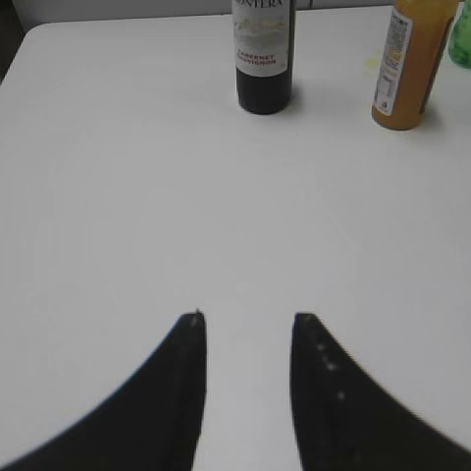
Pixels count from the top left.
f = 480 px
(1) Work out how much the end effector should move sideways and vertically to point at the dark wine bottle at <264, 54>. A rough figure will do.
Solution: right by 2 cm; up by 6 cm
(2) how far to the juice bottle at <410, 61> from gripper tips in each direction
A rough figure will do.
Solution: right by 15 cm; up by 5 cm; forward by 36 cm
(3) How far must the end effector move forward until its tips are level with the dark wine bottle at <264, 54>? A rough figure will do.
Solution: about 39 cm
